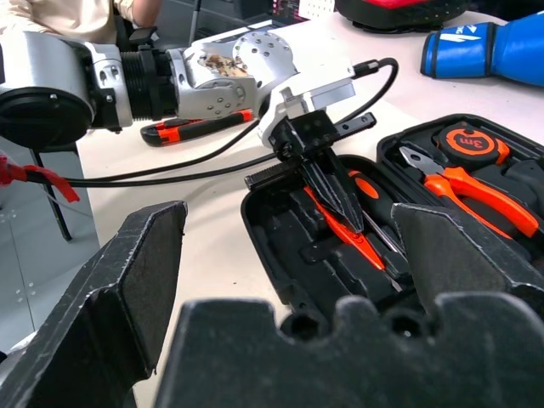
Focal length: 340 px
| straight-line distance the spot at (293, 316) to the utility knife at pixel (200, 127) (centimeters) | 39 |
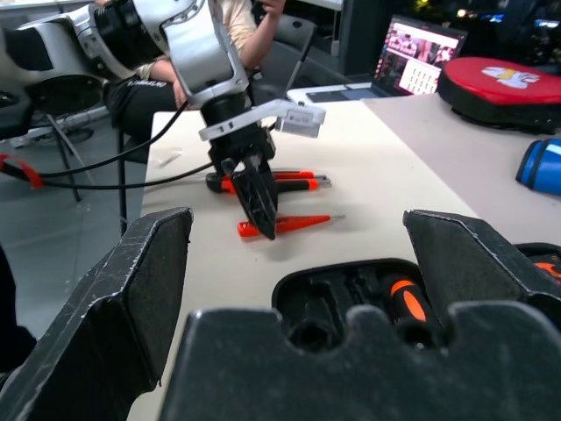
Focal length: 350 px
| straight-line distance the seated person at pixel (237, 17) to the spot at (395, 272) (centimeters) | 114 |
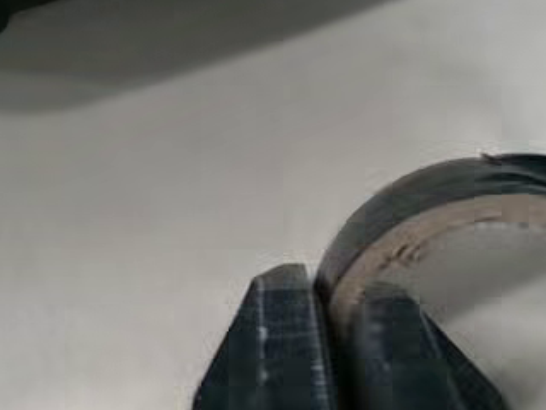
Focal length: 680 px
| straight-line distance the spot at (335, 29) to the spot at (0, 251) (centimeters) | 7 |
